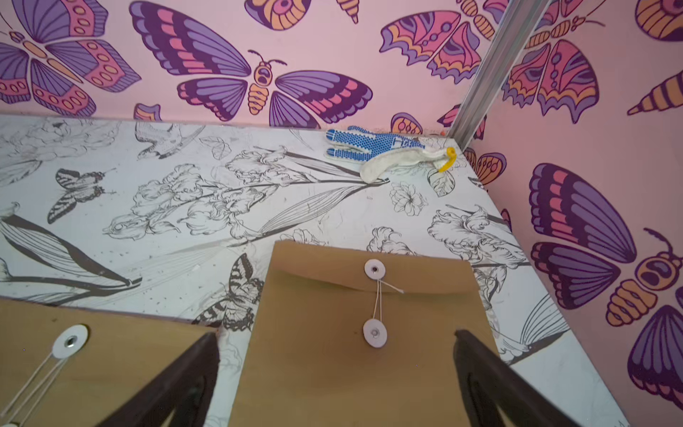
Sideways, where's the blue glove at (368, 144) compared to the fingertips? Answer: 2.1in right
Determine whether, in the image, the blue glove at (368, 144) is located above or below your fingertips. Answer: Above
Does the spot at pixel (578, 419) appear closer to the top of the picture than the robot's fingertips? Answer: Nope
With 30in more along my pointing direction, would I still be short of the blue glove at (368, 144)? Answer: Nope
